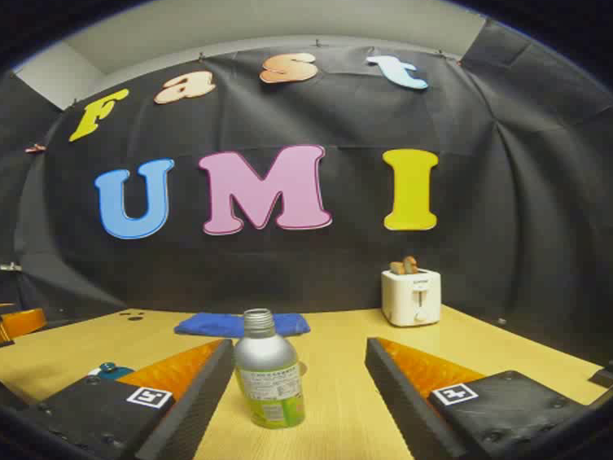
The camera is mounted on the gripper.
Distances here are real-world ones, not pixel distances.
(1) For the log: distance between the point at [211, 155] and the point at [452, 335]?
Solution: About 0.855 metres
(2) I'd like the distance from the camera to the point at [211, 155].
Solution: About 0.773 metres
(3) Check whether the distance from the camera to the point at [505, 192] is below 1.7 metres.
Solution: Yes
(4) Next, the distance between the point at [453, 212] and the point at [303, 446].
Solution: About 0.792 metres
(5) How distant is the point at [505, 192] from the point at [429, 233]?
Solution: About 0.378 metres
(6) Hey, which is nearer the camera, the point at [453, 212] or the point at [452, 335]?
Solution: The point at [452, 335]
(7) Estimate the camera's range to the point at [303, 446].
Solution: About 0.181 metres
